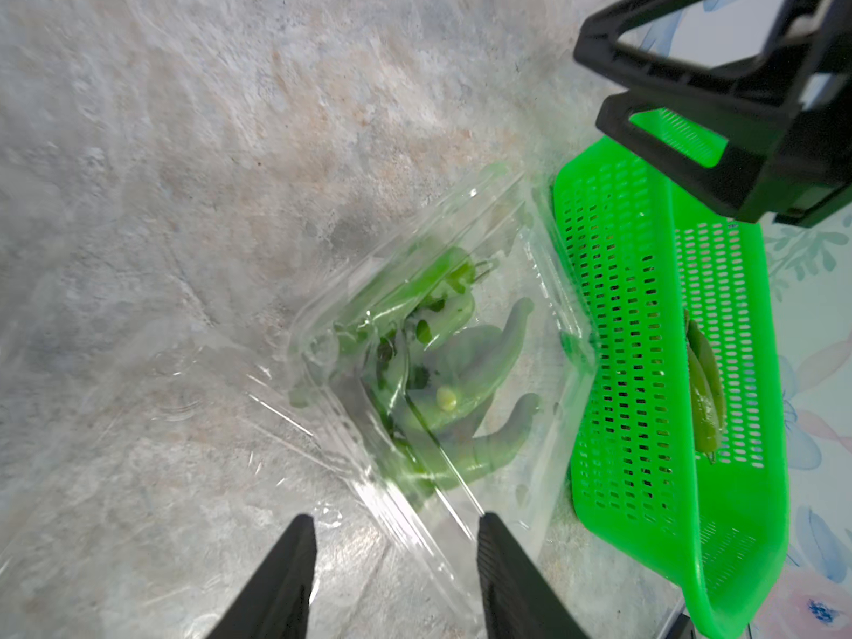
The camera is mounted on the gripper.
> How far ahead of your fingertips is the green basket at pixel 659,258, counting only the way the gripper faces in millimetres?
about 165 millimeters
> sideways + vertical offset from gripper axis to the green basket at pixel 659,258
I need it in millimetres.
right by 170 millimeters / up by 16 millimeters
